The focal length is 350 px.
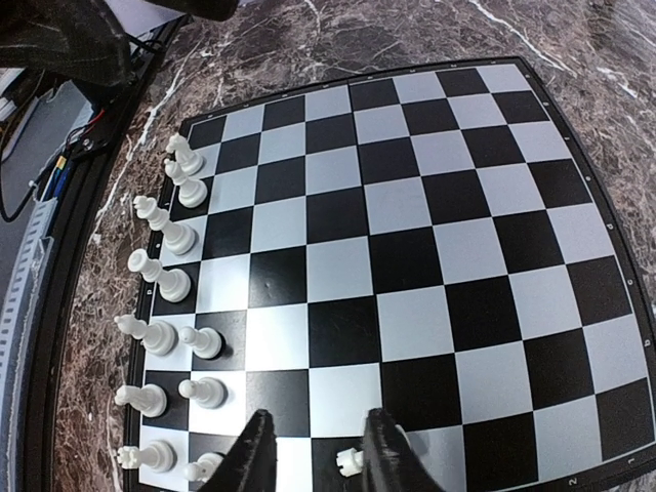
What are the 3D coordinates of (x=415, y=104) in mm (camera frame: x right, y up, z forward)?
(63, 93, 210)

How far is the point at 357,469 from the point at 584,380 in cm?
10.6

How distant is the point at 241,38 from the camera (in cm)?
35.2

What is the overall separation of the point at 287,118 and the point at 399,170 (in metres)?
0.092

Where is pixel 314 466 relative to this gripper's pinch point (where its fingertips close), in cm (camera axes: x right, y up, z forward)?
(-0.2, -4.2, 3.7)

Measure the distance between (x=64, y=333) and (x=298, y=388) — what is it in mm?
203

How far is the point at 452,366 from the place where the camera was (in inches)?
5.36

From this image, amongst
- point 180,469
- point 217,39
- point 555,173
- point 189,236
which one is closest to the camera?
point 180,469

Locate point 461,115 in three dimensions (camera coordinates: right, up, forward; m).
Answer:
(0.089, 0.082, 0.197)

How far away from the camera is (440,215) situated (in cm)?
17.0

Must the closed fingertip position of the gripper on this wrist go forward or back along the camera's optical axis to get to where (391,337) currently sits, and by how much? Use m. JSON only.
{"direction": "forward", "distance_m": 0.055}

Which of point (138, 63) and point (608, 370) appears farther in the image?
point (138, 63)

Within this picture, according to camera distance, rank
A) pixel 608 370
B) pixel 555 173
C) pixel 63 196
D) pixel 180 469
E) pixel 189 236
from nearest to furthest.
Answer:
pixel 608 370 → pixel 180 469 → pixel 555 173 → pixel 189 236 → pixel 63 196

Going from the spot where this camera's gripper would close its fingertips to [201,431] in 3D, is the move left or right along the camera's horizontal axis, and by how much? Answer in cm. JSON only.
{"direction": "left", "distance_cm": 5.7}

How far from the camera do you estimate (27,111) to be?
18.90 inches

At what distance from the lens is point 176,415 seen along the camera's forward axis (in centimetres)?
15.5

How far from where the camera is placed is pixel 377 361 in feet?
0.478

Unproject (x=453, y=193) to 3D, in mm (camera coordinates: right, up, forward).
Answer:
(71, 28, 173)

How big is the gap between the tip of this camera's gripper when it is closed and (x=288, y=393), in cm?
5.9

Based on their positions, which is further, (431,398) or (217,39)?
(217,39)

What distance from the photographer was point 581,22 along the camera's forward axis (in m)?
0.244

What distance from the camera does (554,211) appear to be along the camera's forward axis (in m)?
0.154

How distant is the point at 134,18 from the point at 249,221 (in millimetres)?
530

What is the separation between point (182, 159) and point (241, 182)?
48mm

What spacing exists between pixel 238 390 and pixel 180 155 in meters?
0.155

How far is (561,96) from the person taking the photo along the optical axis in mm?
206

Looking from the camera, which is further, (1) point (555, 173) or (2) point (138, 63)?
(2) point (138, 63)
